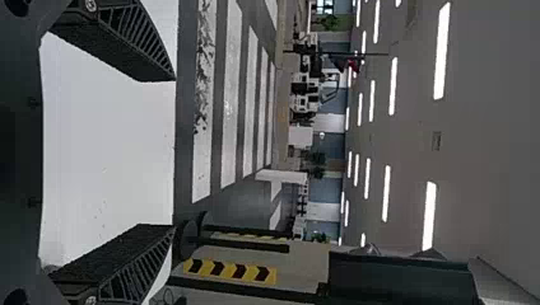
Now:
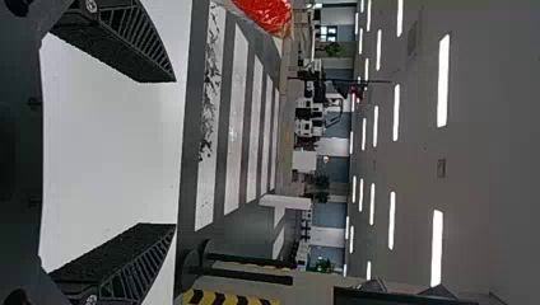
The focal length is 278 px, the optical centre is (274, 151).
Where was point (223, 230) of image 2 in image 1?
[220, 203]
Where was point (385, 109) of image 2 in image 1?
[381, 83]
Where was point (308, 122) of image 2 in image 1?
[304, 97]
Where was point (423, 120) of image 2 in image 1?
[420, 92]
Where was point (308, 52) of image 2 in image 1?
[304, 24]
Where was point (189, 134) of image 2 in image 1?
[183, 105]
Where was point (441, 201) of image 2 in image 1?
[434, 172]
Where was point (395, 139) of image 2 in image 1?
[391, 113]
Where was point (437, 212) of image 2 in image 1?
[430, 184]
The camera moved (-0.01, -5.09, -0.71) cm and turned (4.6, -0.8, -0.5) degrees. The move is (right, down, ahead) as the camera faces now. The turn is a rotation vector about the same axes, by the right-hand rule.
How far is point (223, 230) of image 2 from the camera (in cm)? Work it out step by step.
Same point in image 1: (220, 203)
Lens distortion: small
Without the rotation = (220, 203) rotated by (-4.6, 0.8, 0.5) degrees = (223, 226)
Shift in y = 226 - 230 = -4 px, too small to triangulate
Depth by eye ≈ 317.6 cm
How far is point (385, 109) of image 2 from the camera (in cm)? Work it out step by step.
Same point in image 1: (381, 83)
Lens distortion: small
Without the rotation = (381, 83) rotated by (-4.6, 0.8, 0.5) degrees = (384, 107)
Shift in y = 107 - 109 = -2 px, too small to triangulate
Depth by eye ≈ 738.5 cm
